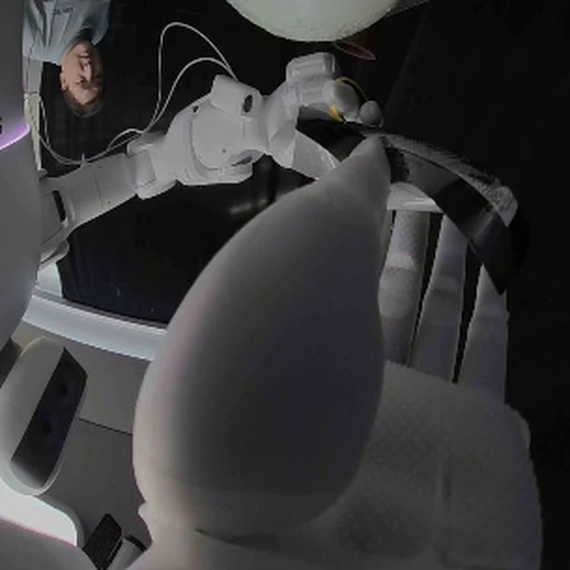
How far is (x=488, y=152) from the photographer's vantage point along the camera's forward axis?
42.6 cm

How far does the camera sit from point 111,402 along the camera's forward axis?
1021 mm

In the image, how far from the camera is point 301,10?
0.360ft

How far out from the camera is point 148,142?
0.485 meters

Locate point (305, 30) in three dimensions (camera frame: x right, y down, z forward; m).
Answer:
(0.011, -0.127, 0.126)

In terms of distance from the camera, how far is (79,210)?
409mm

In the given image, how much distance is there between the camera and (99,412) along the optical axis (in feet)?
3.224

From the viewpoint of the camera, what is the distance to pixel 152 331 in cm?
116.9

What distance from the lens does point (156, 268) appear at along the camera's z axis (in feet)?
3.733

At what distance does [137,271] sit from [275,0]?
1.248 meters

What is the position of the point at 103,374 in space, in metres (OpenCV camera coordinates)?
(-0.863, 0.375, 1.049)

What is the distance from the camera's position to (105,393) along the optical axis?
1.025m

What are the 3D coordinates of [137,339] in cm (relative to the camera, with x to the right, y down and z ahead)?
(-71.7, 23.3, 114.1)
